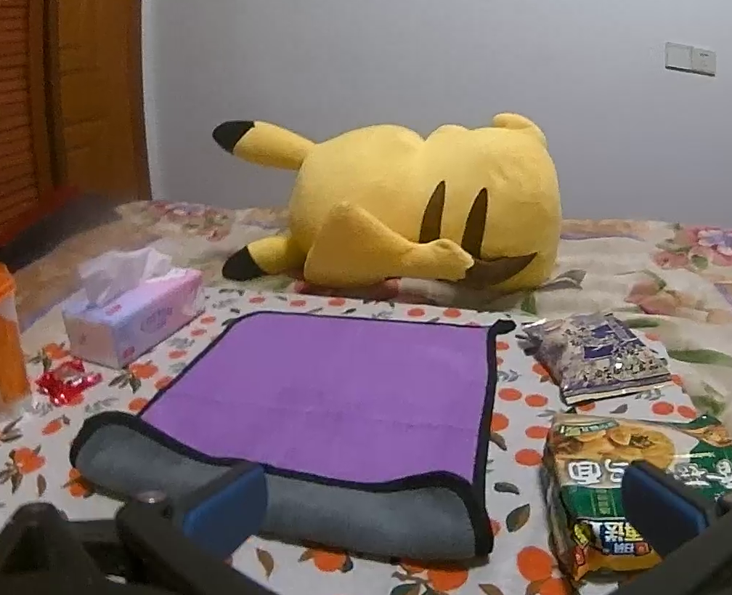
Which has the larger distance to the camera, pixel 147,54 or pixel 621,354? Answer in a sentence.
Of pixel 147,54 and pixel 621,354, the one with the larger depth is pixel 147,54.

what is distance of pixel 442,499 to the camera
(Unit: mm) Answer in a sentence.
Pixel 442,499 sits 297 mm from the camera.

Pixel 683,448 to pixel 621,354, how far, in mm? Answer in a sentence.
The 3D distance between pixel 683,448 and pixel 621,354 comes to 164 mm.

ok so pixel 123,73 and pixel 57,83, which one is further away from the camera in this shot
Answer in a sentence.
As for pixel 123,73 and pixel 57,83, the farther away is pixel 123,73.

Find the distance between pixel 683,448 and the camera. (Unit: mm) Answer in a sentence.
Along the camera's viewing axis, pixel 683,448 is 300 mm out.

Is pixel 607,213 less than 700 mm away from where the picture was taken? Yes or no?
no

